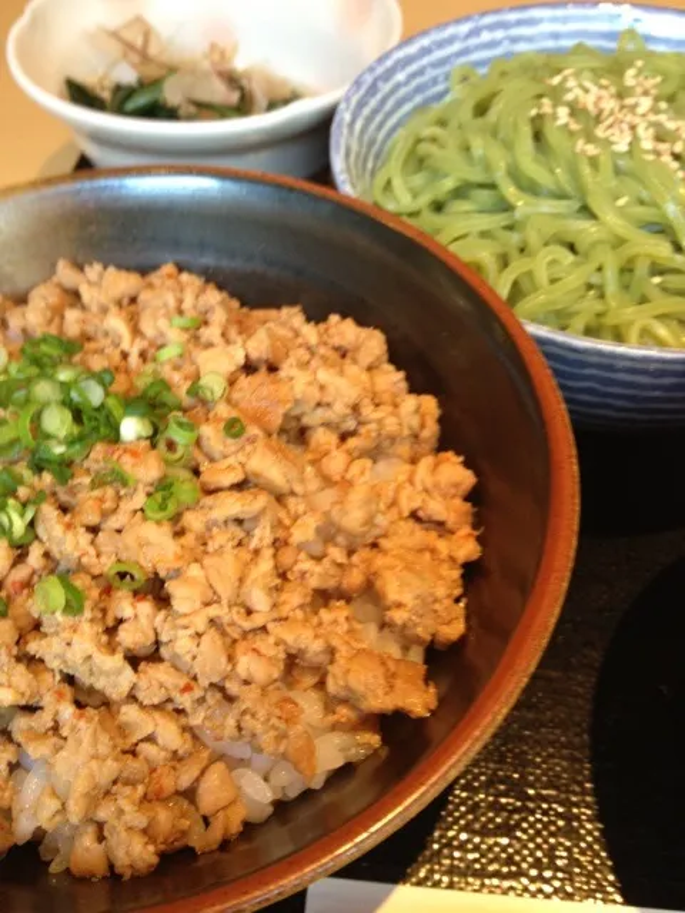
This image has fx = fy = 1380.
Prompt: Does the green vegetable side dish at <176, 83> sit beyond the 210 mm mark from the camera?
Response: Yes.

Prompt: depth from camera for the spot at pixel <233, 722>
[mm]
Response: 271

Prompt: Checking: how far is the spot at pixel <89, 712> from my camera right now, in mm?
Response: 270

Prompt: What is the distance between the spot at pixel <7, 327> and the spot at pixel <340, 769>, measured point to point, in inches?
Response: 5.0

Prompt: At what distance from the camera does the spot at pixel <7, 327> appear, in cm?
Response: 31.9

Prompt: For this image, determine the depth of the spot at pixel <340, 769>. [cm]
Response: 27.3

